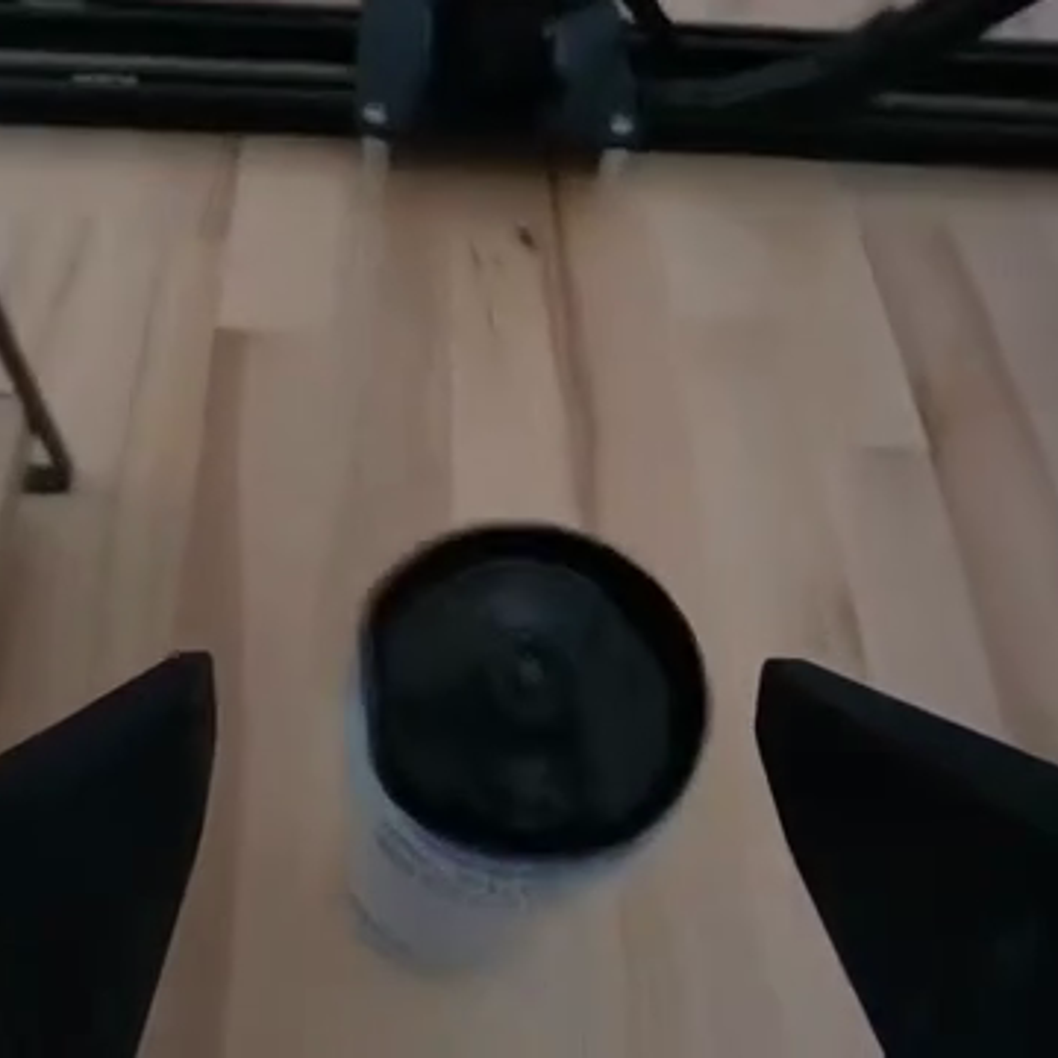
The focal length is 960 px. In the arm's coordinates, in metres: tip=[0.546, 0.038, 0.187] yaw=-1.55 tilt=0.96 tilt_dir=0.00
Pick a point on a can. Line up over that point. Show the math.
Can: pixel (524, 733)
Spot straight below the gripper: (485, 798)
Gap right in the picture ≈ 0.006 m
Gap up in the picture ≈ 0.010 m
Picture right, in the arm's axes = (cos(yaw), sin(yaw)) = (cos(-1.55), sin(-1.55)) = (0.021, -1.000)
Picture up, in the arm's axes = (-sin(yaw), cos(yaw)) = (1.000, 0.021)
Move = gap right × picture right + gap up × picture up = 0.006 × (0.021, -1.000) + 0.010 × (1.000, 0.021) = (0.010, -0.006) m
Goal = tip + move = (0.546, 0.038) + (0.010, -0.006) = (0.556, 0.032) m
Length of the move = √(0.010² + (-0.006)²) = 0.012 m
Lined up before the move (within 0.02 m)? 0.012 < 0.02, so yes
